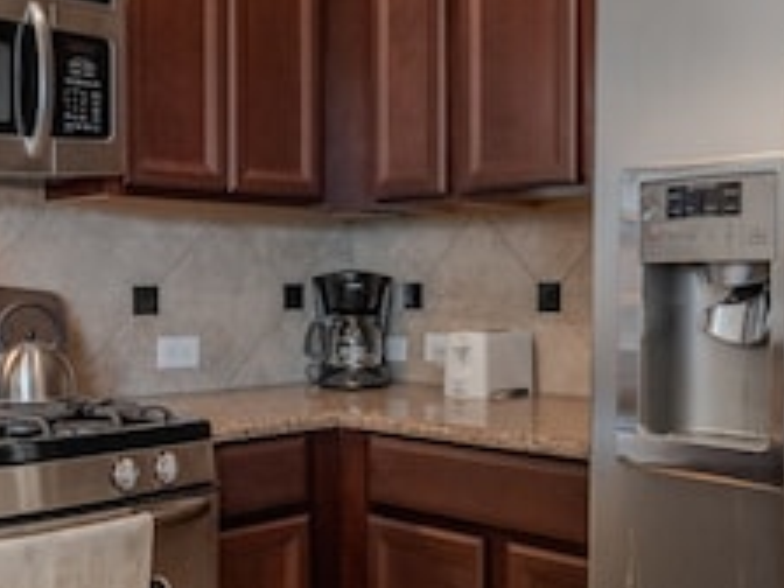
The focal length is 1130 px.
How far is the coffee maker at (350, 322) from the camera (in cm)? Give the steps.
Edges: (350, 269), (350, 389)
Actual size ≈ 32.2 cm
Apparent size = 389 - 269 = 120 px
Depth = focal length * actual size / apparent size = 1130 * 32.2 / 120 = 303.2 cm
